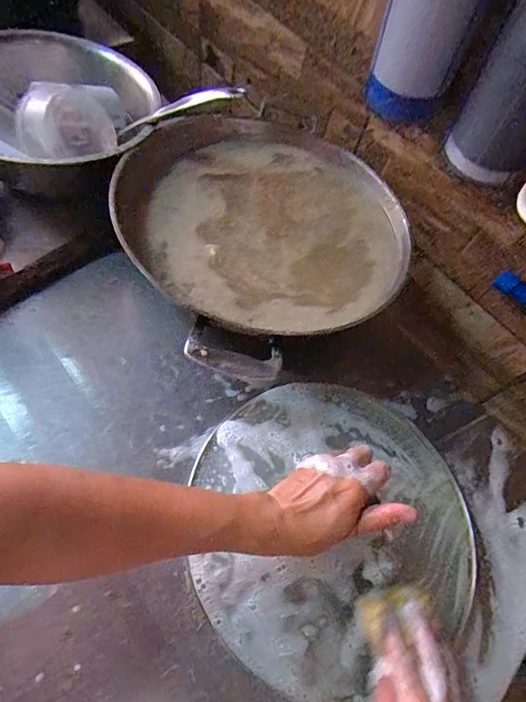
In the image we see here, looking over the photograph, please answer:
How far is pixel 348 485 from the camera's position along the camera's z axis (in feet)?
1.113

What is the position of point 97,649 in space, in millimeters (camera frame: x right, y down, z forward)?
(-130, 234, 335)

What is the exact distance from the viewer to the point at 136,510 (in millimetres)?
287

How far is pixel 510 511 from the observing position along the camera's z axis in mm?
474

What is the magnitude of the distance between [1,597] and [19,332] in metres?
0.252

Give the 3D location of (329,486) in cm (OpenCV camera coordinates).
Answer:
(5.3, 10.8, 34.0)

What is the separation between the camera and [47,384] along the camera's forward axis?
43.7 centimetres

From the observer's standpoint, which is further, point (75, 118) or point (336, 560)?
point (75, 118)

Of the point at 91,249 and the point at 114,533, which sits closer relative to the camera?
the point at 114,533

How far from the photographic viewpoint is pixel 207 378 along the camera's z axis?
0.479 metres

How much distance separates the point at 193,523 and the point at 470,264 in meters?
0.497

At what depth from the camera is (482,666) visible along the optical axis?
0.385 meters

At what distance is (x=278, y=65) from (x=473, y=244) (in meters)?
0.419

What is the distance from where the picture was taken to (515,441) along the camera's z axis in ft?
2.221

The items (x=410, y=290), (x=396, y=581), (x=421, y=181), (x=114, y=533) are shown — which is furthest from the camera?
(x=410, y=290)

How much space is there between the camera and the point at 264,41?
0.679 m

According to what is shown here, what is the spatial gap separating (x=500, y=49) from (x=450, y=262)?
0.937 feet

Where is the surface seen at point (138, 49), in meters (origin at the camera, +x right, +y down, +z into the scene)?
(-0.247, -0.598, 0.848)

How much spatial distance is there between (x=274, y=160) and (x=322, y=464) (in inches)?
17.00

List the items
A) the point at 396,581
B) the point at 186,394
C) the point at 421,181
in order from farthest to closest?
the point at 421,181
the point at 186,394
the point at 396,581

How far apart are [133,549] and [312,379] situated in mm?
271

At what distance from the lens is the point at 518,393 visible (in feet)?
2.058

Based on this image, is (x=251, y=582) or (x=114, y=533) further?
(x=251, y=582)
